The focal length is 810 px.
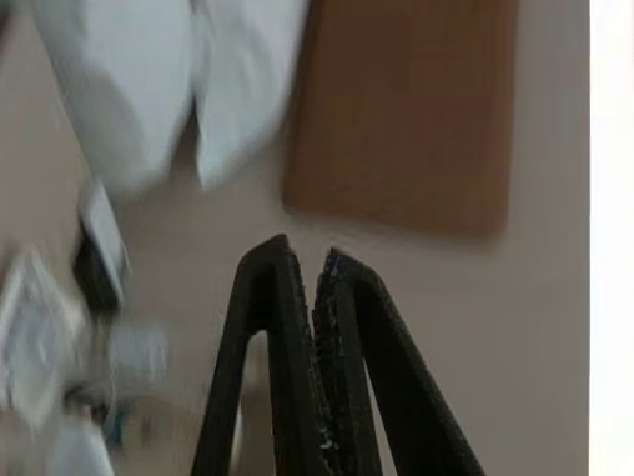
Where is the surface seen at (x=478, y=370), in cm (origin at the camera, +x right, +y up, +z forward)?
(20.3, -17.0, 103.4)

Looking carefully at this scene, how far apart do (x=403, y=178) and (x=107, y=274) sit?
438mm

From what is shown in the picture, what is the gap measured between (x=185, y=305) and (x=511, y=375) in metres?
0.435

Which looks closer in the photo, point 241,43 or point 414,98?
point 241,43

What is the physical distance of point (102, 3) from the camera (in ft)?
2.535

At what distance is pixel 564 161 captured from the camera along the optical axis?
118.4cm

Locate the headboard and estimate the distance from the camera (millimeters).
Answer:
(406,44), 1279 millimeters

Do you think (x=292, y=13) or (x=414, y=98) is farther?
(x=414, y=98)

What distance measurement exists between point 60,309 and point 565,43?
881mm

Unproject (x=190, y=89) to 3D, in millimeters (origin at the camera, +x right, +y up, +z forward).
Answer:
(-169, 193, 1062)

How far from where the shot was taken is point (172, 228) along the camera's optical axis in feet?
3.717

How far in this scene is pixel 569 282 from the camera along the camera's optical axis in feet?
3.590

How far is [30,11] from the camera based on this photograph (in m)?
0.750

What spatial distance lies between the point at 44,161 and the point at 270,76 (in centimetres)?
41.2

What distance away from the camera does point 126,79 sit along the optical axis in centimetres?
86.4

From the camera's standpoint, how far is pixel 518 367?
103.7 centimetres

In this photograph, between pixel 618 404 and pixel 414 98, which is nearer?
pixel 618 404

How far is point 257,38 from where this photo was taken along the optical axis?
1036 millimetres
